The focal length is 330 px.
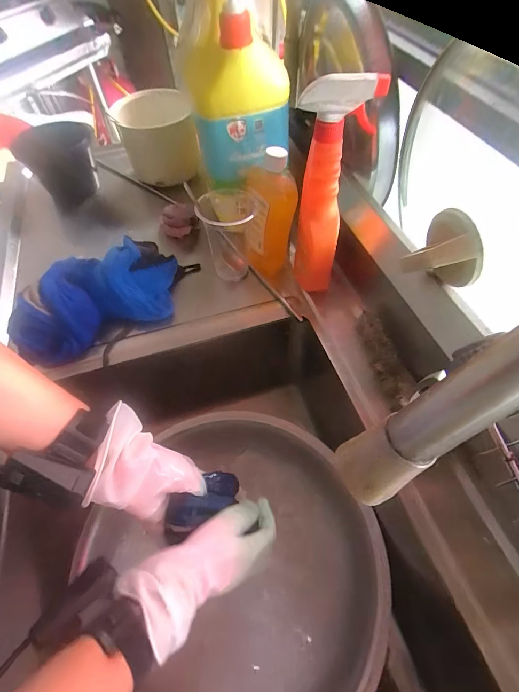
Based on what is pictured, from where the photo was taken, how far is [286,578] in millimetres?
481

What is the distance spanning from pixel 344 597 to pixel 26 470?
0.424 m

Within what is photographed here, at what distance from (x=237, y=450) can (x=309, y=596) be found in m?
0.224

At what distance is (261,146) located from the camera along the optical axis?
459mm

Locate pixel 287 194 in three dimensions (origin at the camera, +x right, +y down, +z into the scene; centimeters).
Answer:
(3.7, -20.2, 43.5)

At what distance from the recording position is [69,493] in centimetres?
28.0

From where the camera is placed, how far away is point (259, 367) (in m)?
0.614

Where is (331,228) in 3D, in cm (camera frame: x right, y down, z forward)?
(9.8, -16.0, 44.6)

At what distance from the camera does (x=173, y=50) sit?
56.05 inches

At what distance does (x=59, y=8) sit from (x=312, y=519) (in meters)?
1.845

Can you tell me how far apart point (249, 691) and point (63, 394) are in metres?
0.423

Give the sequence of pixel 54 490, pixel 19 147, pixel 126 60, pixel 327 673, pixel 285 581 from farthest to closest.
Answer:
pixel 126 60 > pixel 19 147 > pixel 285 581 > pixel 327 673 > pixel 54 490

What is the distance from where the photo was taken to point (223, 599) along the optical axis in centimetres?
48.4

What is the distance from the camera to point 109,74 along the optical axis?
1655 mm

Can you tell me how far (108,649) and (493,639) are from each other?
0.338 meters

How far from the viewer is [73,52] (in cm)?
121.6

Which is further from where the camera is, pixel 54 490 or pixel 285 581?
pixel 285 581

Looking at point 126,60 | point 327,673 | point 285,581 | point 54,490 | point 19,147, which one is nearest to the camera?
point 54,490

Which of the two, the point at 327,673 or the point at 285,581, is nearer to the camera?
the point at 327,673

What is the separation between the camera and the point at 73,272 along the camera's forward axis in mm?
465

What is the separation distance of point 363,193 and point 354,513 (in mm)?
469

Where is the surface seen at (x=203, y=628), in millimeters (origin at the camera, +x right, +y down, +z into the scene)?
(-79, 398, 461)

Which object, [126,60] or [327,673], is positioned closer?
[327,673]
